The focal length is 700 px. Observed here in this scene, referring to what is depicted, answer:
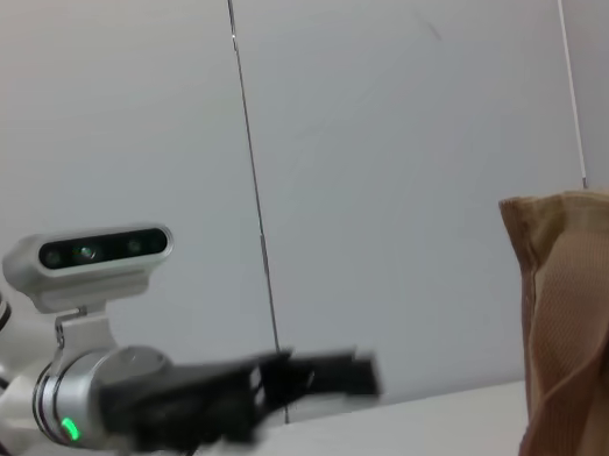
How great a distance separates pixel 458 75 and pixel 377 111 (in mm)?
108

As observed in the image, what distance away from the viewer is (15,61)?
76.3cm

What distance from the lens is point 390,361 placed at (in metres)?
0.83

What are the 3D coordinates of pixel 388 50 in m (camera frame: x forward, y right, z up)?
(0.832, 0.099, 0.210)

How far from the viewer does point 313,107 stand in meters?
0.82

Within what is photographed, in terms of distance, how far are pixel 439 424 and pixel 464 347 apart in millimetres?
129

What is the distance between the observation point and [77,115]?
0.78 meters

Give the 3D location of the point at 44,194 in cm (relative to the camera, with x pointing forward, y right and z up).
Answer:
(76.8, -28.4, 3.6)

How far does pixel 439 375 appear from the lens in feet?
2.75

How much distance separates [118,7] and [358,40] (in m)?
0.28

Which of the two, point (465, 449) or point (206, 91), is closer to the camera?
point (465, 449)

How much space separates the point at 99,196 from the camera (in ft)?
2.55

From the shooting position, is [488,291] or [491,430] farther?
[488,291]

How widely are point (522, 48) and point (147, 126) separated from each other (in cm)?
45.6

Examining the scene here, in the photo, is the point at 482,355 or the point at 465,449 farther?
the point at 482,355

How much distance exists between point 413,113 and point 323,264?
210mm

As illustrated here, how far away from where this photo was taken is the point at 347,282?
82.3cm

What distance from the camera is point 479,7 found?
2.791 ft

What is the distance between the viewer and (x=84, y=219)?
0.78 m

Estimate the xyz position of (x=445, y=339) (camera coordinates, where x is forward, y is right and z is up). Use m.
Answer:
(0.840, 0.165, -0.131)

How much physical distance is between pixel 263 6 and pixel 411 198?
0.28 metres
